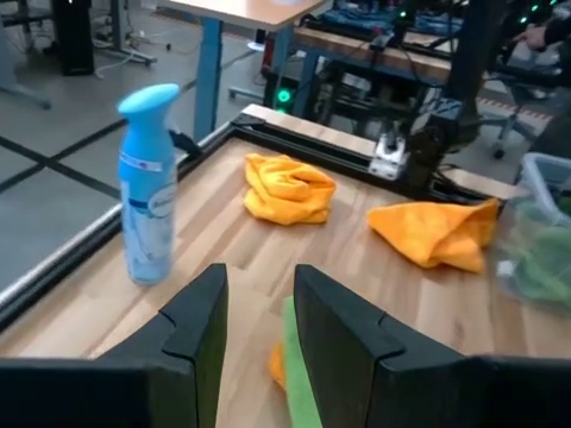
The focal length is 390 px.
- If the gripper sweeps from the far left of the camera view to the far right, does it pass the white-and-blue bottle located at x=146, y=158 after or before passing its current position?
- before
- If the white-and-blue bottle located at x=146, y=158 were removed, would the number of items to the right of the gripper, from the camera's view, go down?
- no
